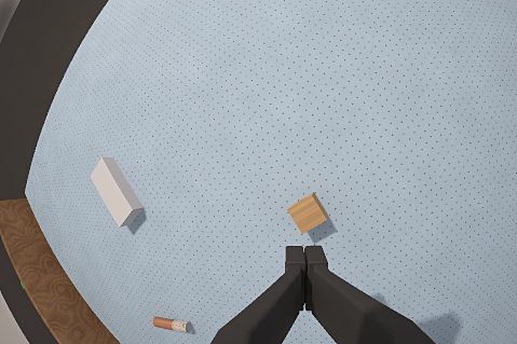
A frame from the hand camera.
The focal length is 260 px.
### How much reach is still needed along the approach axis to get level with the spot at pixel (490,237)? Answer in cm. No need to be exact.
11

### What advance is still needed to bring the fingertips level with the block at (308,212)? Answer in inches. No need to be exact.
5

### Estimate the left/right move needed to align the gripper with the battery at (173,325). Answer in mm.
left 171

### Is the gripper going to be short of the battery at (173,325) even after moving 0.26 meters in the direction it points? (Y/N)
N

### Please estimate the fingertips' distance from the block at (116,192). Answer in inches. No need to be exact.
12

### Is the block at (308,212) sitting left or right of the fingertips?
right

